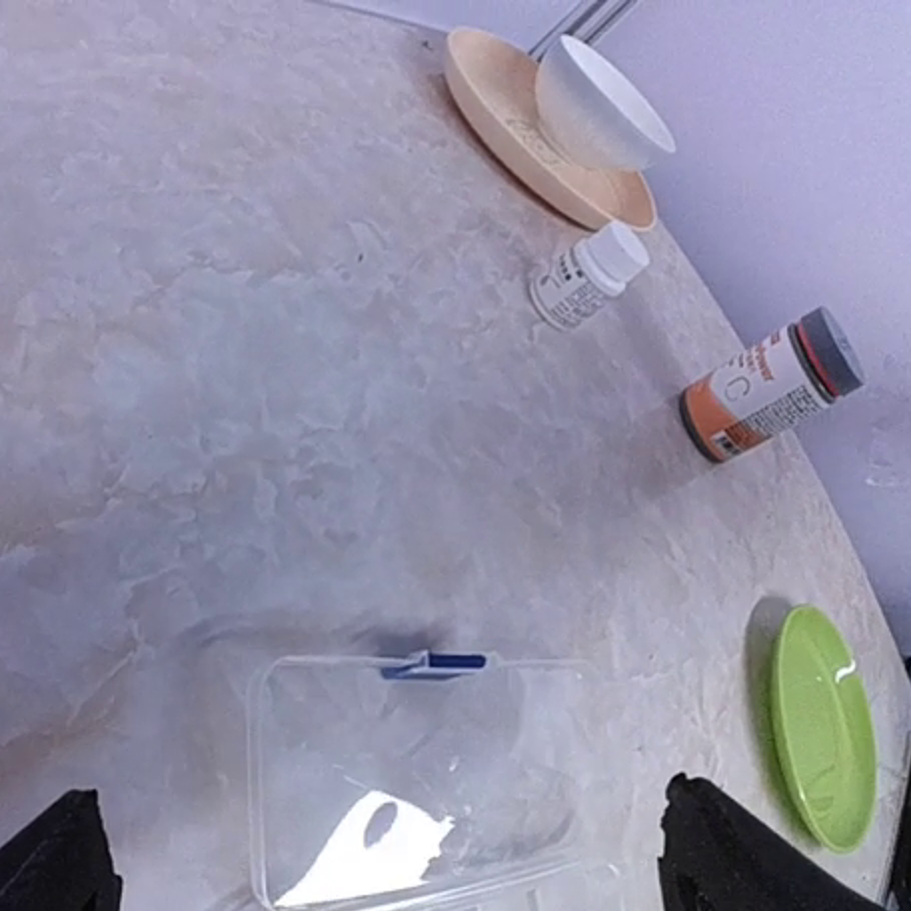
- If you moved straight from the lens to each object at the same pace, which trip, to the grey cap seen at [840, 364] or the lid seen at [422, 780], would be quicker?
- the lid
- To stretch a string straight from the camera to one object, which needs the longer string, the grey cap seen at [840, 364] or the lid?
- the grey cap
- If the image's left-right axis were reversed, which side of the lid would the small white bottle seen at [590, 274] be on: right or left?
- left
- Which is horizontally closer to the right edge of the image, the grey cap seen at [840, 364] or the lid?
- the grey cap
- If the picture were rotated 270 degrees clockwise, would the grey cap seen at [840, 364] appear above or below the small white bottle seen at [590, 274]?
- above
